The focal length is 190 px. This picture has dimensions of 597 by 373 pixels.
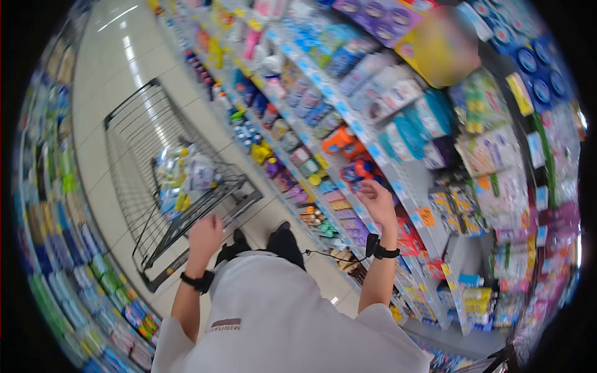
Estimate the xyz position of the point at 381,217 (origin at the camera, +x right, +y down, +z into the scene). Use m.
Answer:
(0.209, 0.085, 0.471)

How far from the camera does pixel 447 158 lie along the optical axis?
579 mm

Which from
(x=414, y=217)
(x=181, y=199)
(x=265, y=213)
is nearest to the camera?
(x=414, y=217)

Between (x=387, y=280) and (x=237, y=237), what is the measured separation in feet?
3.895

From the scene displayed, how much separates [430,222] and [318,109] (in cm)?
62.5

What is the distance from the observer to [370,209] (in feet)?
1.626

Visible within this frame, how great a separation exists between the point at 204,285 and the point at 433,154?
34.10 inches

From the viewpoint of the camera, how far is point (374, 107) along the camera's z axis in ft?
1.732

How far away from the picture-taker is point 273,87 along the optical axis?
0.786 m

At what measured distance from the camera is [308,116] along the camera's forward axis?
31.14 inches

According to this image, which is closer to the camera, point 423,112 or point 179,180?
point 423,112

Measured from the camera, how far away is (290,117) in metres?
0.843

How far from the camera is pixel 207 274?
0.422m

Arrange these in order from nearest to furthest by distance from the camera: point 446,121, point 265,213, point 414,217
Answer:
point 446,121
point 414,217
point 265,213

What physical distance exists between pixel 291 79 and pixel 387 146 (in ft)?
1.631

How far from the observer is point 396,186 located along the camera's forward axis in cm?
60.9

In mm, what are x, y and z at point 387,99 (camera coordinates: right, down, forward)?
(247, -248, 472)

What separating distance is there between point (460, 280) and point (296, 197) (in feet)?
3.738

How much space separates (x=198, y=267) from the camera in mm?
385

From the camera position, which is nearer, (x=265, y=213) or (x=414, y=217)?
(x=414, y=217)

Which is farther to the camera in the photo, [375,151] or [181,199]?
[181,199]

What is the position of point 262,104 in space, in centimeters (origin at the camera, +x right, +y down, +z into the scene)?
(-22.4, -44.9, 98.6)

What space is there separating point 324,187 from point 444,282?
105.0 centimetres
